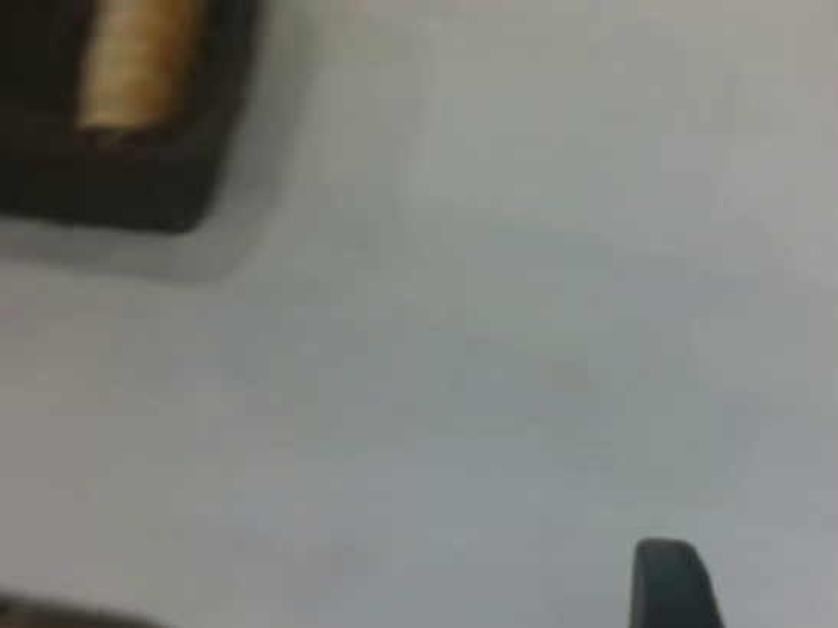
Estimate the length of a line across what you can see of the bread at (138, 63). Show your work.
Real size ≈ 5.6 cm
Edges: (84, 57), (189, 70)
Apparent size = sqrt((189 - 84)^2 + (70 - 57)^2) = 106 px
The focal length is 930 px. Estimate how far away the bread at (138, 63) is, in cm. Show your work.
Distance = focal length * real size / apparent size = 930 * 5.6 / 106 = 49.1 cm
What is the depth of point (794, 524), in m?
0.438
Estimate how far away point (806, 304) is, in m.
0.490
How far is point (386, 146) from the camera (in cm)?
52.3
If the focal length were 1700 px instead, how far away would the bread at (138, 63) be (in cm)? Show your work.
Distance = focal length * real size / apparent size = 1700 * 5.6 / 106 = 89.8 cm
